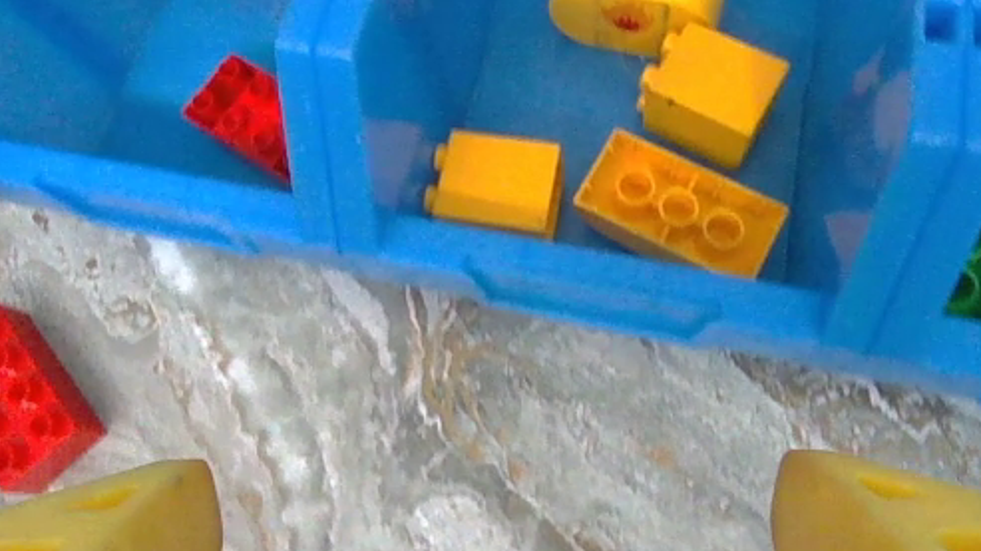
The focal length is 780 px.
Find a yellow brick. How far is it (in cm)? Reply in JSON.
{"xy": [500, 180], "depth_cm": 26.1}
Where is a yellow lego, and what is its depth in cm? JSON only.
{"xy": [665, 207], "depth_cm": 26.4}
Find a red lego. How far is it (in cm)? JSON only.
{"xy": [28, 418], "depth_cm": 26.6}
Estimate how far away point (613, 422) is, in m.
0.262
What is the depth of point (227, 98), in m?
0.306
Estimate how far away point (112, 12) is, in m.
0.320
